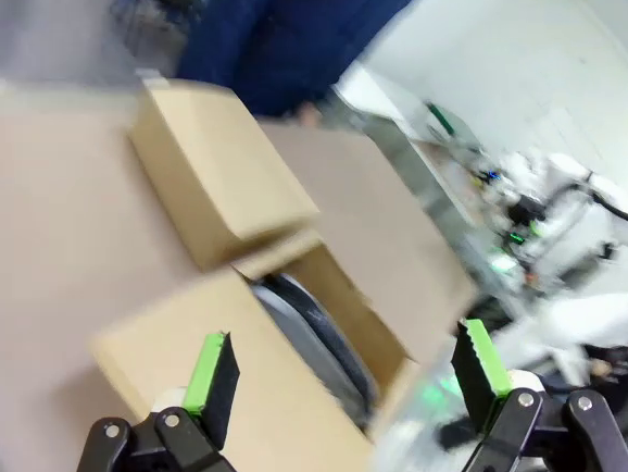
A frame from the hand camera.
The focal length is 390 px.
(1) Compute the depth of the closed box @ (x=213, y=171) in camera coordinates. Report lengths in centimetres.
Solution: 47.1
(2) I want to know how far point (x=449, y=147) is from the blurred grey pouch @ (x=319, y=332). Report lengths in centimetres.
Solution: 229.2
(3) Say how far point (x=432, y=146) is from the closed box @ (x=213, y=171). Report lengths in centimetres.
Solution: 199.2
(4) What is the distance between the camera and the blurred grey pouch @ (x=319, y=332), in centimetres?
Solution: 43.0
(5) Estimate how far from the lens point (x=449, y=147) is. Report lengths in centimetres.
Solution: 243.3
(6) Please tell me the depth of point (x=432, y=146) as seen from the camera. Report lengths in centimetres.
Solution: 222.6
